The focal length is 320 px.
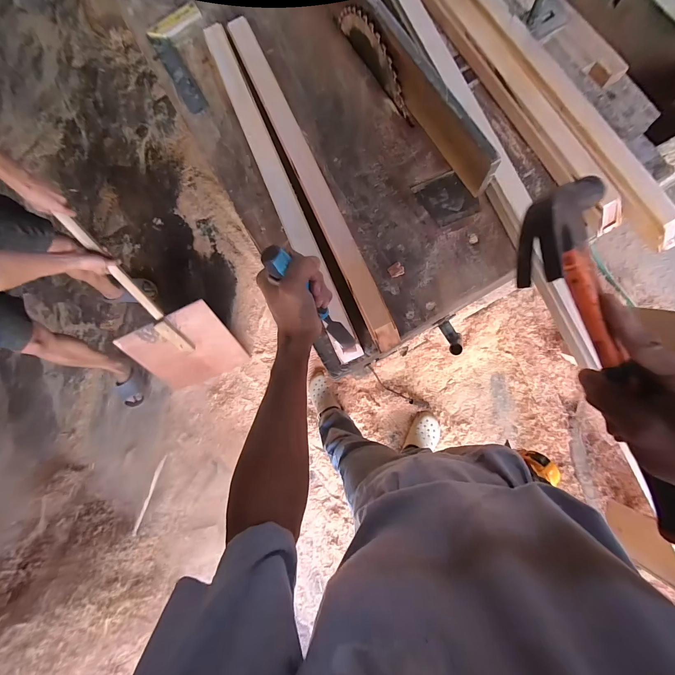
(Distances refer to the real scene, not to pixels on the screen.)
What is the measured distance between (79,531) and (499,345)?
1.749 m

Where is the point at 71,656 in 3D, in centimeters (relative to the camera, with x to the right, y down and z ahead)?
(-85.5, 102.7, 102.0)

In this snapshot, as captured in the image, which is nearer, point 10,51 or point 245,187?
point 245,187

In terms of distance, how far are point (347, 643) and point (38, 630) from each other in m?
1.452

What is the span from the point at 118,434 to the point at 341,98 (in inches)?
58.41

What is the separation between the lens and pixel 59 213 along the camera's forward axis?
0.833 m

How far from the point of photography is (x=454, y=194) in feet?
1.915

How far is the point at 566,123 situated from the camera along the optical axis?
537 mm

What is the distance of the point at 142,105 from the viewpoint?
5.048 ft

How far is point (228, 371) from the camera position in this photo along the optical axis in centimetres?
138.3

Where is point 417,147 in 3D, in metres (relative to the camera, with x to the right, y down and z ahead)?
(0.152, -0.361, 0.605)

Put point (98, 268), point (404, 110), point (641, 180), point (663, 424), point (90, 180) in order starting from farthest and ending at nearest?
point (90, 180) → point (98, 268) → point (404, 110) → point (641, 180) → point (663, 424)

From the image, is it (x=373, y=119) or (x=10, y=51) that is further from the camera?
(x=10, y=51)

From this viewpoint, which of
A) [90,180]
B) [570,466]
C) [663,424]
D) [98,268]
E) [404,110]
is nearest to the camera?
[663,424]

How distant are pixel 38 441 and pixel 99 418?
267 mm

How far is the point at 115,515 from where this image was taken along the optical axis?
1.240 meters

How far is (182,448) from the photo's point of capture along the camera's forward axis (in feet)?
4.347

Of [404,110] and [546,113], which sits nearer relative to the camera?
[546,113]

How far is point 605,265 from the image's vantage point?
1.228m

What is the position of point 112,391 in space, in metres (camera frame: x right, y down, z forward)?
(-0.965, 0.230, 1.360)

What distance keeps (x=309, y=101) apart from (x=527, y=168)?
17.31 inches

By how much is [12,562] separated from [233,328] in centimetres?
112.9

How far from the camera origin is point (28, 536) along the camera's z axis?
118.0 cm
